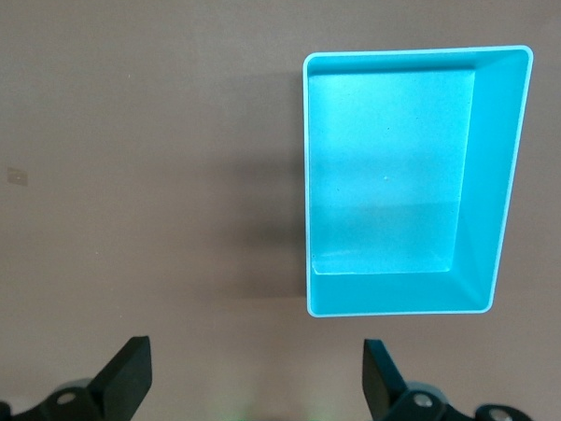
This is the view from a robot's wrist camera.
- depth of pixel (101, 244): 0.557 m
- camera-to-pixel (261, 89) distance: 0.487 m
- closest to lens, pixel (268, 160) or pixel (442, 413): pixel (442, 413)
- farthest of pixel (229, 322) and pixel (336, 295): pixel (229, 322)
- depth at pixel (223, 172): 0.521 m
